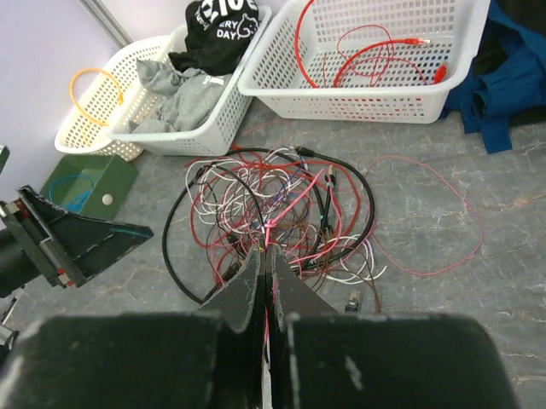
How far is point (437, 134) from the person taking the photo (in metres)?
0.494

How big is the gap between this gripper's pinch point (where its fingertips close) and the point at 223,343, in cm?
11.0

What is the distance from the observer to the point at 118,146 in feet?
2.262

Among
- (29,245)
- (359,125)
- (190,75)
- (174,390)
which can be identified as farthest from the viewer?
(190,75)

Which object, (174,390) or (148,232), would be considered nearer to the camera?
(174,390)

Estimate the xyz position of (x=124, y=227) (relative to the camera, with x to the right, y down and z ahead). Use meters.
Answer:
(-0.146, 0.022, 0.330)

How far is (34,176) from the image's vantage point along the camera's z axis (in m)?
0.756

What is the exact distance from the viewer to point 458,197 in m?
0.436

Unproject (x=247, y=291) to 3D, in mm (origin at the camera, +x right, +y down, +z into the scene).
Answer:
(-6, 24, 91)

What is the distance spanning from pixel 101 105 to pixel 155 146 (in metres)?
0.347

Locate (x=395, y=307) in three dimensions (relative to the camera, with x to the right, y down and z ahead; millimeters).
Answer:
(150, 123, 400)

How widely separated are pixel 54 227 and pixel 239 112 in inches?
16.24

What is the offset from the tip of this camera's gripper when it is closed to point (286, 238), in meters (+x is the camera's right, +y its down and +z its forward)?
(0.024, 0.028, 0.347)

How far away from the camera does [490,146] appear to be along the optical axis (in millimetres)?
446

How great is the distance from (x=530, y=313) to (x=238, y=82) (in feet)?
1.677

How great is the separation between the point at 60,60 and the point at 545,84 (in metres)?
0.931

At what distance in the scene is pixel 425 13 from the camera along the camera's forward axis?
0.556m

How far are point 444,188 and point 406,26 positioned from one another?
0.323 metres

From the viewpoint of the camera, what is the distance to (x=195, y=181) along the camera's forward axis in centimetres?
64.0

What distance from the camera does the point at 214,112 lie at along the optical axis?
1.762 ft

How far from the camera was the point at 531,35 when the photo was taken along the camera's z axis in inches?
16.37

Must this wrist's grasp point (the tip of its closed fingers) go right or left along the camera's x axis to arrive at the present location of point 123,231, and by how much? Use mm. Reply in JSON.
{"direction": "left", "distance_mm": 145}

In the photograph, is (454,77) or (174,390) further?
(454,77)

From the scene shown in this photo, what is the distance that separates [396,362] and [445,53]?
643 mm

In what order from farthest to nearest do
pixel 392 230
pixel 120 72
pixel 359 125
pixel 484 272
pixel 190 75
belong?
pixel 120 72
pixel 190 75
pixel 359 125
pixel 392 230
pixel 484 272

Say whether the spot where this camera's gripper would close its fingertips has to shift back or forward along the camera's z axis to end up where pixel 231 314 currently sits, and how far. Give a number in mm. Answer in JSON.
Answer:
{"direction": "back", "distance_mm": 74}
